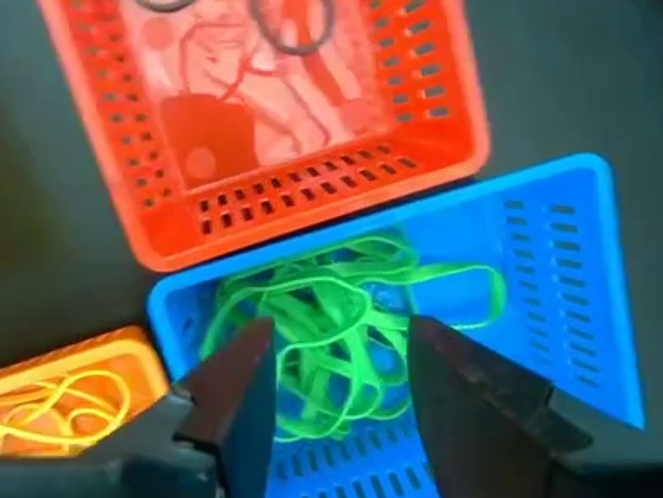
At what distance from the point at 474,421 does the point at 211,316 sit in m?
0.149

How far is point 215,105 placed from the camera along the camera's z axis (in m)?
0.208

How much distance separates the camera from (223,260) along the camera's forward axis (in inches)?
6.49

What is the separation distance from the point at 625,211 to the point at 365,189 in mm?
147

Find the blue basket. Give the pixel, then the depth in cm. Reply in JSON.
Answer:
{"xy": [555, 314], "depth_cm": 22.7}

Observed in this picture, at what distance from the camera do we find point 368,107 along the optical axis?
8.60 inches

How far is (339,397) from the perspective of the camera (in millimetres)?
233

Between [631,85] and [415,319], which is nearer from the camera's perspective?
[415,319]

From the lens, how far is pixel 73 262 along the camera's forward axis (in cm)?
21.1

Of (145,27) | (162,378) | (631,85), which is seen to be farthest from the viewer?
(631,85)

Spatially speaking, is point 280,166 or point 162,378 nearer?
point 162,378

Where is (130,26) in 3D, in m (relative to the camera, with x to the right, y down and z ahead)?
(-0.074, -0.082, 0.197)

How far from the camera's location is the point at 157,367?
168mm

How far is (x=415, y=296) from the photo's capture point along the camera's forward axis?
0.783 ft

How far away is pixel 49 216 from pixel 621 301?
0.697 feet

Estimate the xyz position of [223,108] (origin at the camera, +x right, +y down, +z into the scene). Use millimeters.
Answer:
(-42, -54, 209)

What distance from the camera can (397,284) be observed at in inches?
9.23

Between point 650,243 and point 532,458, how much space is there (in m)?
0.235
